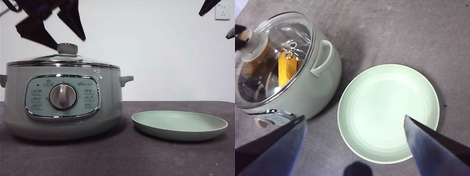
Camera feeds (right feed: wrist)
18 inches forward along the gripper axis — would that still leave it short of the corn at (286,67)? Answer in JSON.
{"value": false}
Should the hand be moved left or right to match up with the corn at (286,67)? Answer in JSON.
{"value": "left"}
